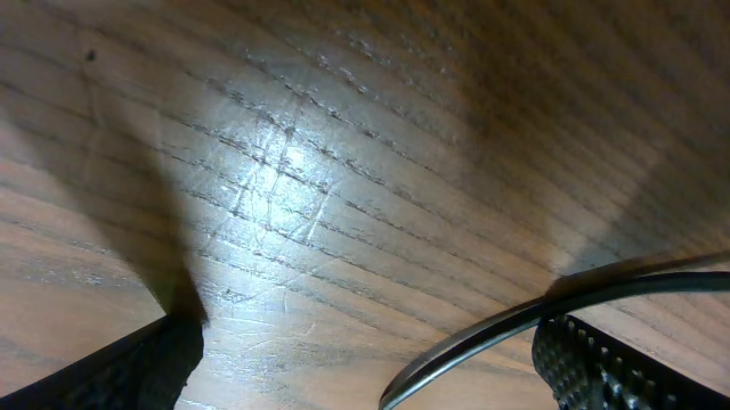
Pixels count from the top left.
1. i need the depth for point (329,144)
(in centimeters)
Roughly 6.1 cm
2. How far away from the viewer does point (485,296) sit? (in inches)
Roughly 3.7 in
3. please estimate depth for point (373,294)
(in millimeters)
Roughly 90 mm
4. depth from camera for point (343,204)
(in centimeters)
Roughly 7.0 cm
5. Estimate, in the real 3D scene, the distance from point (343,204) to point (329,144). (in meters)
Roughly 0.013 m
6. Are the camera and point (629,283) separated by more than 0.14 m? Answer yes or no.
No
